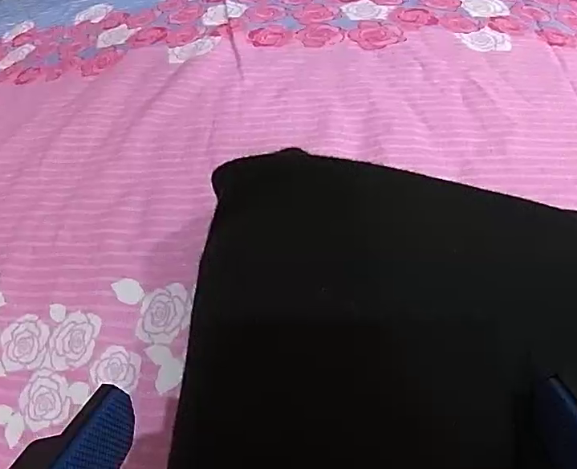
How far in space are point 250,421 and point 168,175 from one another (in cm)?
14.7

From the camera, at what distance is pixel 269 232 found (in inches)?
5.75

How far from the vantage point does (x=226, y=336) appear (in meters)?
0.128

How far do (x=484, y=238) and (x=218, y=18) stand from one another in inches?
11.07

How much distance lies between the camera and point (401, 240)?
138 mm

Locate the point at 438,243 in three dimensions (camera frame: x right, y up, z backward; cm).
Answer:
(4.2, -0.3, -13.6)

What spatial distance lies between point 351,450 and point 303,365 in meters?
0.025

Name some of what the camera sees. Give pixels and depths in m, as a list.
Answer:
- pink bedspread [13, 200]: 0.238 m

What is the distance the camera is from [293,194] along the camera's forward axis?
0.502 ft

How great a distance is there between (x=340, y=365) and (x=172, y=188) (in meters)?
0.136

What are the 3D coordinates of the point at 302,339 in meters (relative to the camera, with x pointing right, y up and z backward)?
(0.004, -0.027, -0.124)

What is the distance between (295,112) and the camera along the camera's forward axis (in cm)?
24.9

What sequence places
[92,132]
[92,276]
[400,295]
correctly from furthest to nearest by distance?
[92,132], [92,276], [400,295]

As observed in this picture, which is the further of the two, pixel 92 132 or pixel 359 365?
pixel 92 132

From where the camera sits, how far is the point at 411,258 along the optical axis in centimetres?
13.4

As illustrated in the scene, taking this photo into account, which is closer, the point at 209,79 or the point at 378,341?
the point at 378,341

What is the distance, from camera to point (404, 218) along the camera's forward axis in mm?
142

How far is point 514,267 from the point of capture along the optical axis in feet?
0.422
